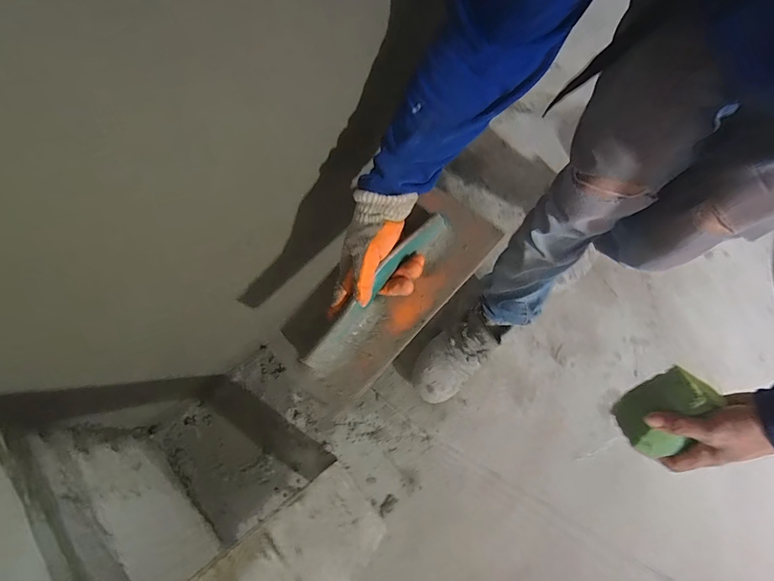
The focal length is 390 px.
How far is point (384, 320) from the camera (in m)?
0.482
